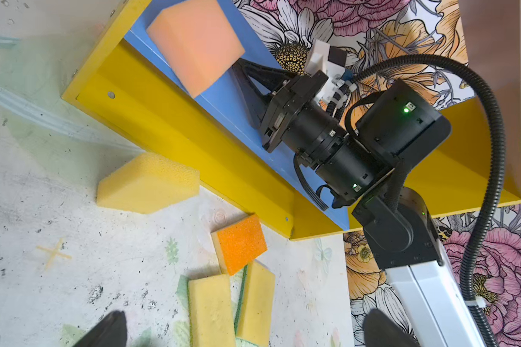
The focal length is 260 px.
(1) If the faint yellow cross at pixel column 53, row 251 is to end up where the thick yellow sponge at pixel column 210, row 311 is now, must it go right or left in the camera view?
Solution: right
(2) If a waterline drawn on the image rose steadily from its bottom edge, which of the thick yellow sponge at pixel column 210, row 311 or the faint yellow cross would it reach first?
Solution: the thick yellow sponge
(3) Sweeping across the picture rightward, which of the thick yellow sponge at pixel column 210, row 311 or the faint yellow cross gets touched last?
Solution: the thick yellow sponge
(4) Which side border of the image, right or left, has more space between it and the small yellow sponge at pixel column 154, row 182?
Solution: right
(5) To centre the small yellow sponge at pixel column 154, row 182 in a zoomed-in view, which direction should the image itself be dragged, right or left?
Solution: right
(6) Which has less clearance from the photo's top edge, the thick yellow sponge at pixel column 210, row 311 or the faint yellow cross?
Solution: the faint yellow cross
